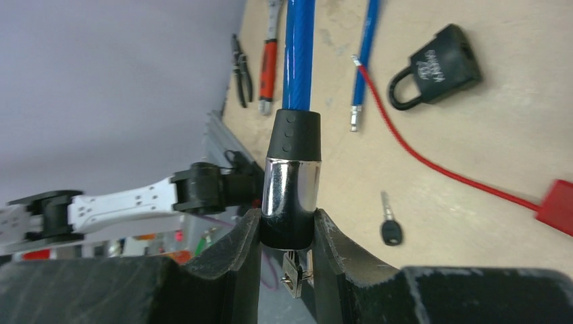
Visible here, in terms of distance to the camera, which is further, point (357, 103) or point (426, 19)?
point (357, 103)

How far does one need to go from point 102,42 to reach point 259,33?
316 millimetres

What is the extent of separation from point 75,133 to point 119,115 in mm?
98

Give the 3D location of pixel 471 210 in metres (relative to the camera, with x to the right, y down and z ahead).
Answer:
(0.164, 0.041, 0.265)

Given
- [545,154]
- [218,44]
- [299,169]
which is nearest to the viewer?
[299,169]

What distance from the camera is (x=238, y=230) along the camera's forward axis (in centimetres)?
10.6

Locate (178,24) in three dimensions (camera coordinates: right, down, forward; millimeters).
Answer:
(-246, -307, 632)

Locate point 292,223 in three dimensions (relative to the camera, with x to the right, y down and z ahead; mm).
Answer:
(0, 24, 122)

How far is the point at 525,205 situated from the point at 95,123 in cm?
76.3

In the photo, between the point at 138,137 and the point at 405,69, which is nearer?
the point at 405,69

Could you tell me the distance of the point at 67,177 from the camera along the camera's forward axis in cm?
68.1

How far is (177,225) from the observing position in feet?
3.83

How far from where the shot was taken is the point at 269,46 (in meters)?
0.51

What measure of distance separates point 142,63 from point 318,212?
2.149 ft

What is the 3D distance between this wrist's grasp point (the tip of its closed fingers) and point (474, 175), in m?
0.20

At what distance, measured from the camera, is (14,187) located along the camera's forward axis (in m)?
0.64

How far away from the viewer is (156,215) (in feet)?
1.71

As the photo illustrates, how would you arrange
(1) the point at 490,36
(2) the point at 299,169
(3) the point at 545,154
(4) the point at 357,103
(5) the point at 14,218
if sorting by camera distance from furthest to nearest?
(5) the point at 14,218 > (4) the point at 357,103 > (1) the point at 490,36 > (3) the point at 545,154 > (2) the point at 299,169

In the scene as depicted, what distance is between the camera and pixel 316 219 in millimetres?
123

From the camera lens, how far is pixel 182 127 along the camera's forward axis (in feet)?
2.50

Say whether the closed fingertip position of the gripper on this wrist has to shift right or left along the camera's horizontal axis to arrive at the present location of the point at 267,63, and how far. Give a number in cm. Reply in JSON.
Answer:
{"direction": "left", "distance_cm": 4.0}

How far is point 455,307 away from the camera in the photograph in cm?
3.0

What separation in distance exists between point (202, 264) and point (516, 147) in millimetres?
266

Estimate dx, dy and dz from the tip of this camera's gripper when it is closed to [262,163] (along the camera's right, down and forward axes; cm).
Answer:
(-5.5, -3.2, 42.2)

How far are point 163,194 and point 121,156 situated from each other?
312 millimetres

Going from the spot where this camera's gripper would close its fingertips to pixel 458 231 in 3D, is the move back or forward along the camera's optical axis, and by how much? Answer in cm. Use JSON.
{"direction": "forward", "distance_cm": 12.7}

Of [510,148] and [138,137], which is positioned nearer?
[510,148]
